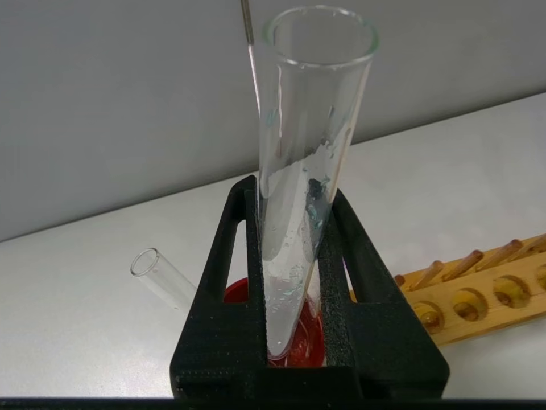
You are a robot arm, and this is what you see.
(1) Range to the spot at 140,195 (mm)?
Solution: The range from the camera to the spot at 140,195 is 400 mm.
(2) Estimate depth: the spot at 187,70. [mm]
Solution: The z-distance from the camera to the spot at 187,70 is 286 mm.
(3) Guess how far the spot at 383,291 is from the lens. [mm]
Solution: The spot at 383,291 has a depth from the camera of 84 mm.
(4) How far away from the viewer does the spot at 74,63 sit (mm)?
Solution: The camera sees the spot at 74,63 at a depth of 253 mm.
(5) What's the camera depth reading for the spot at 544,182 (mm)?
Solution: The spot at 544,182 lies at roughly 377 mm from the camera.
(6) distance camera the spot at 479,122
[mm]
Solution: The depth of the spot at 479,122 is 418 mm.
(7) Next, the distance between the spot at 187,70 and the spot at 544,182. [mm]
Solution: The straight-line distance between the spot at 187,70 and the spot at 544,182 is 360 mm.
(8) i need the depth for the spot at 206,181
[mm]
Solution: The depth at the spot at 206,181 is 413 mm.
